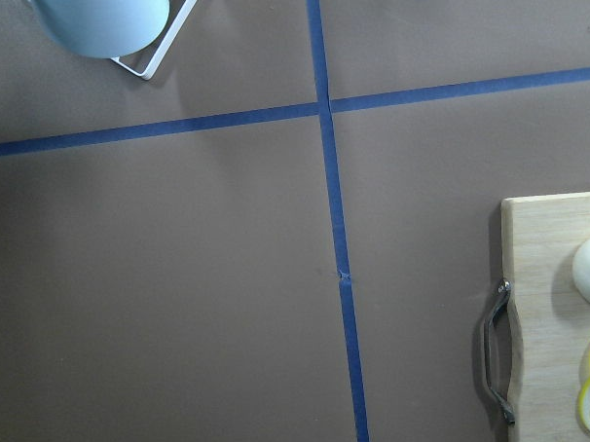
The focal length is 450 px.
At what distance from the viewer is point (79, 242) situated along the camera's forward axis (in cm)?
36.2

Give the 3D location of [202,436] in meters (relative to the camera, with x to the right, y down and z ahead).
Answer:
(-0.077, 0.180, 0.376)

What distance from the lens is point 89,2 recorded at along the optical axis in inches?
8.84

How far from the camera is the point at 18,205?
1.178 ft

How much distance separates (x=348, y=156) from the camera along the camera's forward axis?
0.354 m

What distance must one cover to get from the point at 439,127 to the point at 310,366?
21.6 centimetres

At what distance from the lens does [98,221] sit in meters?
0.360

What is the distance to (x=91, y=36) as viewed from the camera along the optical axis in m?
0.242

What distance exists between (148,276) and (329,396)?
17.7 centimetres

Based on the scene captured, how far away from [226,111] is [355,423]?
274 millimetres

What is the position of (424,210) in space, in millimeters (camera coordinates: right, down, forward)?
(102, -8, 357)

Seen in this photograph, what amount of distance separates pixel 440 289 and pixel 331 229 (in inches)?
3.92

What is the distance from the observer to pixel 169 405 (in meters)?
0.374

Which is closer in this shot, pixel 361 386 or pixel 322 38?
pixel 322 38

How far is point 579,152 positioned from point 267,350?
291 millimetres

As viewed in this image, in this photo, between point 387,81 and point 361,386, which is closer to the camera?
point 387,81

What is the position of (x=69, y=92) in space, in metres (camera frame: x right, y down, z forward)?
(-0.176, -0.100, 0.351)

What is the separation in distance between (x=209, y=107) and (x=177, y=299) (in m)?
0.155

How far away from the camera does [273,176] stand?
356 millimetres

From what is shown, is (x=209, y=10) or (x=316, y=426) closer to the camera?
(x=209, y=10)

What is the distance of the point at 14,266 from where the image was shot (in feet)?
1.193
